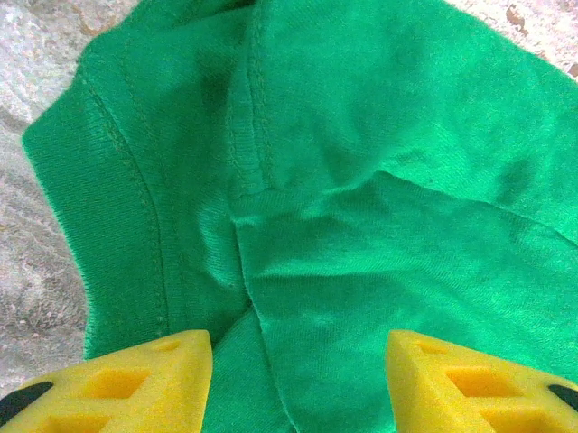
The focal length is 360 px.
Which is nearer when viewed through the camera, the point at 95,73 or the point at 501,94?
the point at 95,73

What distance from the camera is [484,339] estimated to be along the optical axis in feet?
0.418

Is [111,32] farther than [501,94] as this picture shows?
No

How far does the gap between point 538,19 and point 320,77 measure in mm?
89

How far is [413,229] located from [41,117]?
0.353 ft

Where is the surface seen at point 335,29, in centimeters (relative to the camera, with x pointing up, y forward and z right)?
(5.4, 10.1, 1.2)

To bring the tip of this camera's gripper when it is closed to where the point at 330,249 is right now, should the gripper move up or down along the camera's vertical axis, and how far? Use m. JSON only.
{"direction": "up", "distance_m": 0.026}

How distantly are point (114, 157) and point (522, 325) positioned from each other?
5.91 inches

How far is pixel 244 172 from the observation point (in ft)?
0.321

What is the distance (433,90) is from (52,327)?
5.04 inches

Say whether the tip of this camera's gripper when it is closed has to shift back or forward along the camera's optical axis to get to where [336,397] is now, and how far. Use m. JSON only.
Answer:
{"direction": "forward", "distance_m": 0.020}

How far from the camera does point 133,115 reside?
0.091 m

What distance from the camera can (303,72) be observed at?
0.100 meters

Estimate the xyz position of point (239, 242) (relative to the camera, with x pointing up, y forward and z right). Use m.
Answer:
(-0.007, 0.101, -0.015)

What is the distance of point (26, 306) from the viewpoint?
0.302 feet

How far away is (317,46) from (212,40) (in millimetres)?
29

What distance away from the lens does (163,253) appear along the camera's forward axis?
9.7 centimetres

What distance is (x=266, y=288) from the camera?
10.4 centimetres

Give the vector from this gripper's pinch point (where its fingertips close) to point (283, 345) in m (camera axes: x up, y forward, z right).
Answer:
(-0.004, 0.015, -0.004)

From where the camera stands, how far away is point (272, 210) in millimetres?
101

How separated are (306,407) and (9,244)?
0.096 metres

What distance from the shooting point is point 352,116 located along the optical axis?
4.07 inches

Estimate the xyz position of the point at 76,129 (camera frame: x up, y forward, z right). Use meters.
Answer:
(0.022, 0.087, -0.054)

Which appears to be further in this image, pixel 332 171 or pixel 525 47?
pixel 525 47

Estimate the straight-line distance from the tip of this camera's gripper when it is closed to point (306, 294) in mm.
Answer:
19
